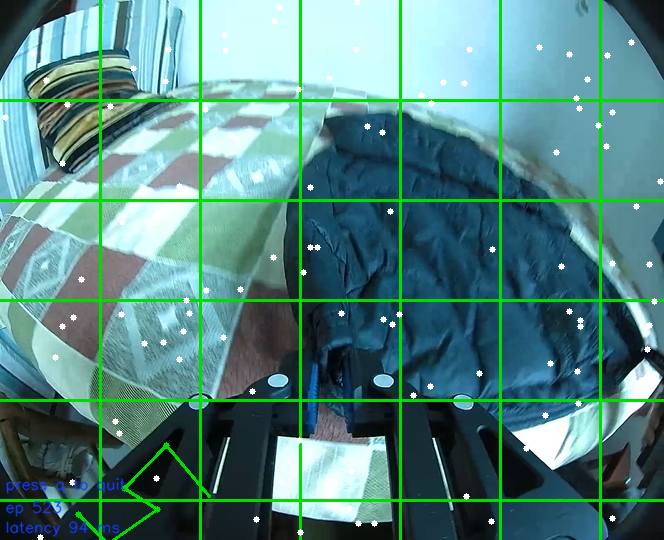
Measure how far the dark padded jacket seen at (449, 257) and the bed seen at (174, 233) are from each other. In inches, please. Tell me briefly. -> 10.1 in
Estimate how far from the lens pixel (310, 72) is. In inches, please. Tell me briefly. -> Roughly 28.7 in.
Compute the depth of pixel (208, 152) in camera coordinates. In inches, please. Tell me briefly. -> That's 13.3 in.
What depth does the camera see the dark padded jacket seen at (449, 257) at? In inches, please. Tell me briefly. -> I'd say 8.3 in.
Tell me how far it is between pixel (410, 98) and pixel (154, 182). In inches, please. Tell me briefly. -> 34.2 in or so.
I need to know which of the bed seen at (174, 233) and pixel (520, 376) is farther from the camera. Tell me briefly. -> the bed seen at (174, 233)
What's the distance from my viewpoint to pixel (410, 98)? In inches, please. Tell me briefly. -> About 29.7 in from the camera.
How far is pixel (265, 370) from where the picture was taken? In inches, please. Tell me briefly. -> Roughly 6.0 in from the viewpoint.
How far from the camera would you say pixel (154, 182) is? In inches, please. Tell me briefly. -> 10.6 in.
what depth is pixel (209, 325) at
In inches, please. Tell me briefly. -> Its depth is about 6.4 in.
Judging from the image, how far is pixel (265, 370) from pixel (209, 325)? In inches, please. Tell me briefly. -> Close to 2.0 in.
